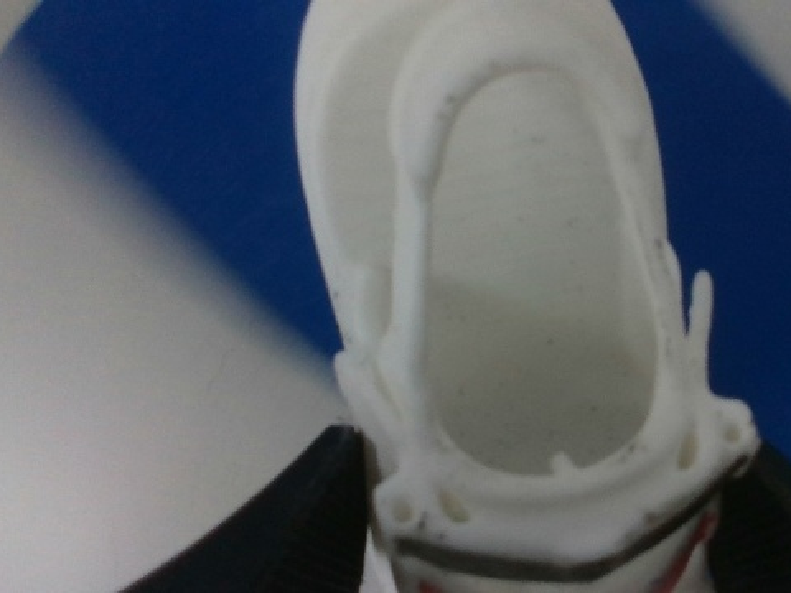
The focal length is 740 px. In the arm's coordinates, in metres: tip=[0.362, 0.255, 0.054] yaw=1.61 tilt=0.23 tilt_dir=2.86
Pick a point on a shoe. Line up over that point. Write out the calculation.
Shoe: at (511, 280)
Where the gripper would land: (529, 501)
Offset right in the picture ≈ -0.001 m
Offset up in the picture ≈ 0.034 m
Picture right, in the arm's axes = (cos(yaw), sin(yaw)) = (cos(1.61), sin(1.61)) = (-0.039, 0.999)
Picture up, in the arm's axes = (-sin(yaw), cos(yaw)) = (-0.999, -0.039)
Move = offset right × picture right + offset up × picture up = -0.001 × (-0.039, 0.999) + 0.034 × (-0.999, -0.039) = (-0.034, -0.002) m
New position = tip + move = (0.362, 0.255) + (-0.034, -0.002) = (0.328, 0.253) m
Length of the move = √((-0.034)² + (-0.002)²) = 0.034 m
Lined up already (within 0.02 m)? 0.034 ≥ 0.02, so no
